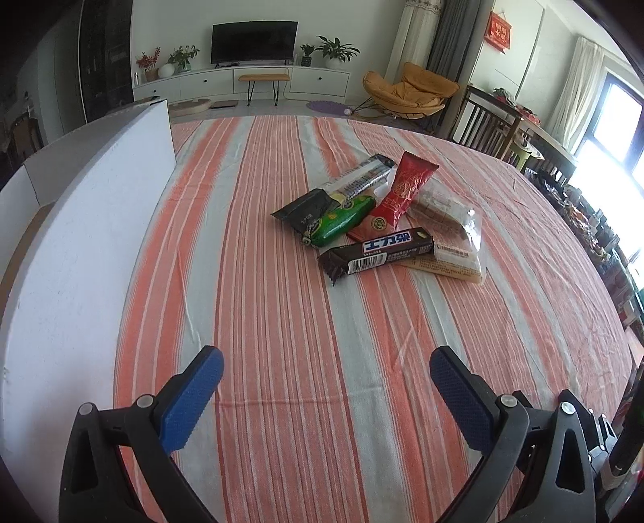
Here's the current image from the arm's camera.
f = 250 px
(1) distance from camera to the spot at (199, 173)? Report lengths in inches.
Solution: 10.4in
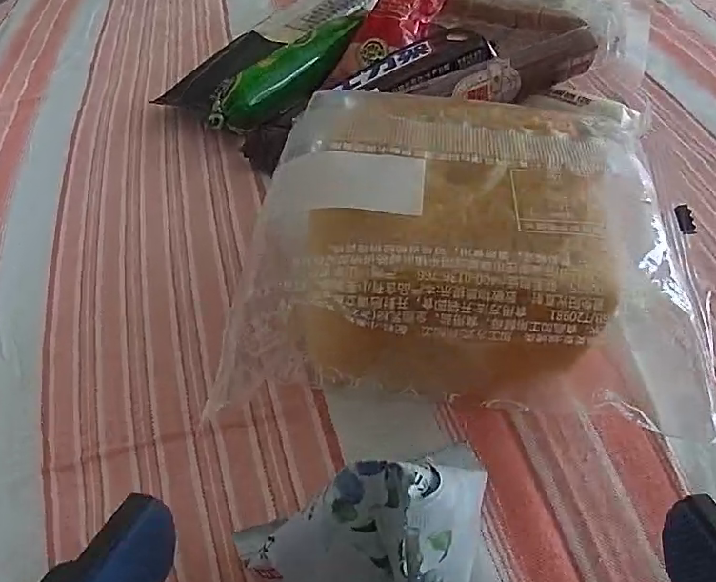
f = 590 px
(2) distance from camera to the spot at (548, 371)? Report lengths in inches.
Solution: 5.0in
